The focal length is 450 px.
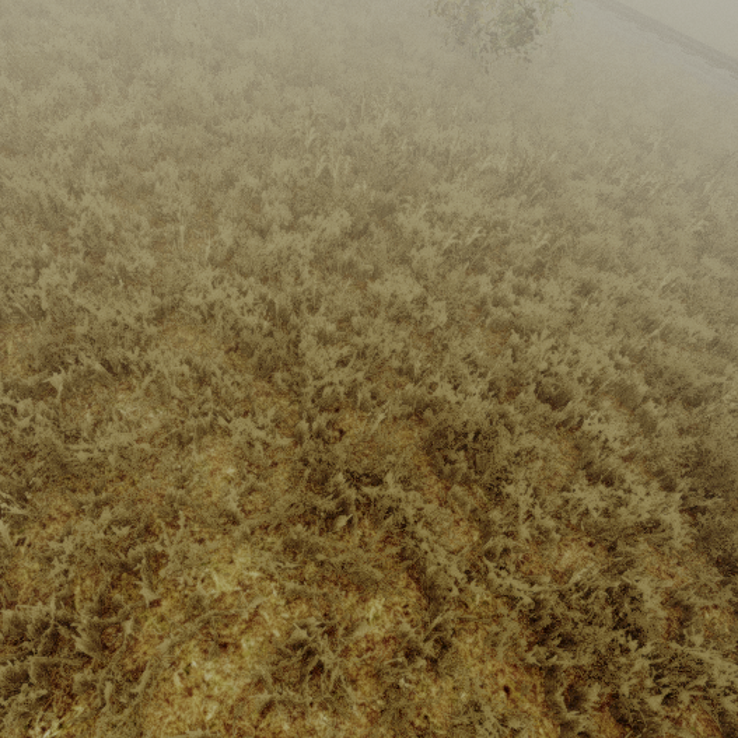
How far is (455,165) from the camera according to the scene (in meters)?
7.54

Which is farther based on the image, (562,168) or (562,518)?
(562,168)

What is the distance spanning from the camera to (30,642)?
2714 mm

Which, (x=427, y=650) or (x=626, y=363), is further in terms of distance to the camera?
(x=626, y=363)

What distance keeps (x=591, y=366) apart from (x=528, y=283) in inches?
65.9

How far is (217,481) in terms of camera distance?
3818 mm

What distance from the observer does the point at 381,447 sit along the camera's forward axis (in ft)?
14.6

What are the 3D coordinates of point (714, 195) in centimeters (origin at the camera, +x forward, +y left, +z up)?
(931, -680, 341)

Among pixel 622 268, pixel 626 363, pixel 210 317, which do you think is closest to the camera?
pixel 210 317

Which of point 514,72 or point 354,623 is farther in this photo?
point 514,72

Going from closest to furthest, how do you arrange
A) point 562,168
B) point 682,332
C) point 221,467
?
point 221,467 < point 682,332 < point 562,168

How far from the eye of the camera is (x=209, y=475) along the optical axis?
3832 millimetres

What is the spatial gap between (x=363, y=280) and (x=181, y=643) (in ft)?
14.6

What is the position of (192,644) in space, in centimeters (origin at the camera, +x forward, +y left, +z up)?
(304, 125, -195)

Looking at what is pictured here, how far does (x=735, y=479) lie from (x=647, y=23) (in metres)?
22.2

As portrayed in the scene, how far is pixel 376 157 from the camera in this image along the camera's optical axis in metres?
7.08

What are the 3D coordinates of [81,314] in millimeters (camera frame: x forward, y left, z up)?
(3970, 2614, 491)

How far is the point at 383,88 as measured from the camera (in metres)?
9.23

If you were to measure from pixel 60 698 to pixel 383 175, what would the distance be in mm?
7321

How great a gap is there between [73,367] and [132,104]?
5.15 metres

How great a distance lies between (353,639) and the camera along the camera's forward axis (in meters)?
3.03
